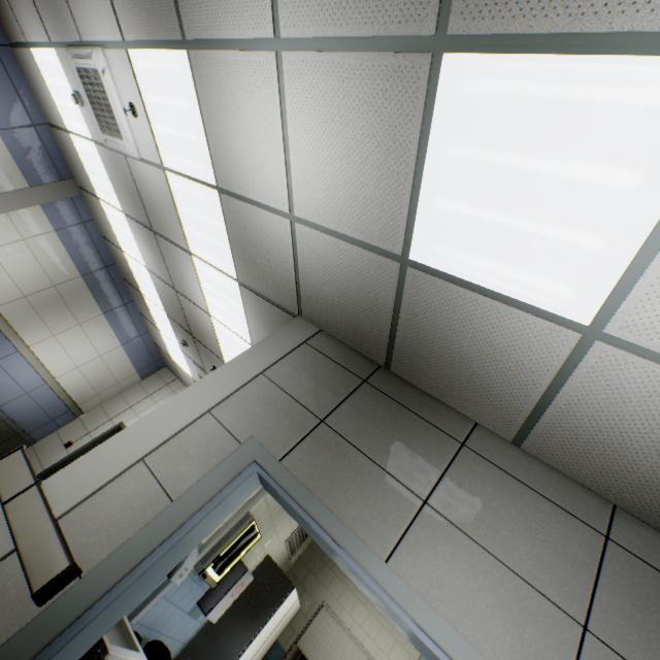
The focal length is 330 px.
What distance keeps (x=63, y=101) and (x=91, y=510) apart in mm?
5491

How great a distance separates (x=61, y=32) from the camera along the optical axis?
3.58 m

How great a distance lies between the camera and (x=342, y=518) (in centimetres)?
185

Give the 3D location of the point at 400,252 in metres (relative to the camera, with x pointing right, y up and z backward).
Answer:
(0.43, 0.47, -2.00)

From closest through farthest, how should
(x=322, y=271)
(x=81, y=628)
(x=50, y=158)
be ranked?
(x=81, y=628)
(x=322, y=271)
(x=50, y=158)

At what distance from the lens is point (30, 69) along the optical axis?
482 cm

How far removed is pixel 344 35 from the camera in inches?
62.8

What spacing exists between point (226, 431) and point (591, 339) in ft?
7.08

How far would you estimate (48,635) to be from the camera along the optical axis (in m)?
1.47

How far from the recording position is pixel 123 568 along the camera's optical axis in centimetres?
165

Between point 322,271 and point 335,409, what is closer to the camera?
point 335,409

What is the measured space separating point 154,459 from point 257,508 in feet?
7.07

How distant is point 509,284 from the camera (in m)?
1.65

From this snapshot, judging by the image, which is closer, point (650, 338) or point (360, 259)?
point (650, 338)

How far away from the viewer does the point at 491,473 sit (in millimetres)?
2029

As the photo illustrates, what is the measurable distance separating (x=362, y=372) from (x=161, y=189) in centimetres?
320

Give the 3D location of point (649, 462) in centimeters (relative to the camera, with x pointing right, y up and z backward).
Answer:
(157, -65, -163)

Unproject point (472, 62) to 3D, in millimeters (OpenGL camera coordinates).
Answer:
(569, 1067, -1315)

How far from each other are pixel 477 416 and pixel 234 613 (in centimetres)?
419

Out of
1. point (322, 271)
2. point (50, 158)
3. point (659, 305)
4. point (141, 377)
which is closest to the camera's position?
point (659, 305)

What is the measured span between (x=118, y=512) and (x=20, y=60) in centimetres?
682

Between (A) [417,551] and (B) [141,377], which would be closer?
(A) [417,551]

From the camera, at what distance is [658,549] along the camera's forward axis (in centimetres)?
172
